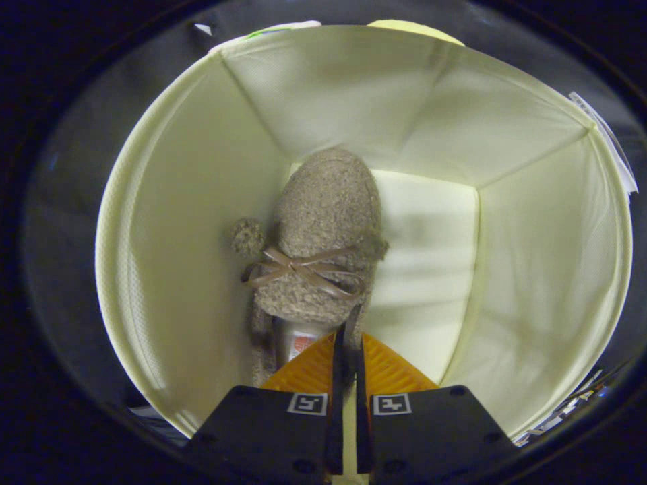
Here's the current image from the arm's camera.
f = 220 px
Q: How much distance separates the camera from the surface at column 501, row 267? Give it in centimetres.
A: 14.7 centimetres.
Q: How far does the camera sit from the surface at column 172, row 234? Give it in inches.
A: 3.0 inches.
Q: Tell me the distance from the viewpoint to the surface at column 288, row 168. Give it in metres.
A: 0.192 metres.
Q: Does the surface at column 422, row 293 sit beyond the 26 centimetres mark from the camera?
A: Nope.
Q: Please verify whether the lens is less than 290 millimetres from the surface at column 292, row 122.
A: Yep.
